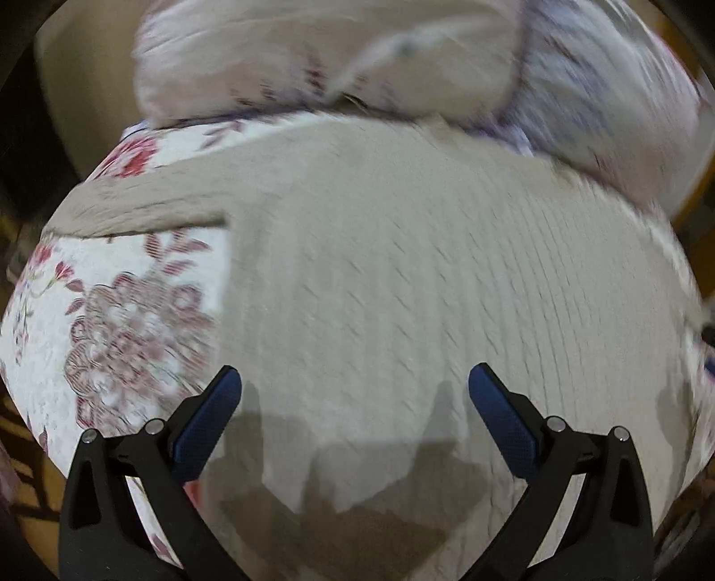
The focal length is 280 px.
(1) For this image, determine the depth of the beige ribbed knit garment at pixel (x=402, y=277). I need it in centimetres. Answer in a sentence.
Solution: Its depth is about 16.1 cm.
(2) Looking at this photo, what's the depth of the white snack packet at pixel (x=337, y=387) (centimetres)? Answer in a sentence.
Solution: I can't tell, because I don't see any white snack packet.
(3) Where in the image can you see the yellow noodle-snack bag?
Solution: I don't see the yellow noodle-snack bag anywhere in the frame.
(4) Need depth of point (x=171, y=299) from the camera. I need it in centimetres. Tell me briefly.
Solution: About 15.3 cm.
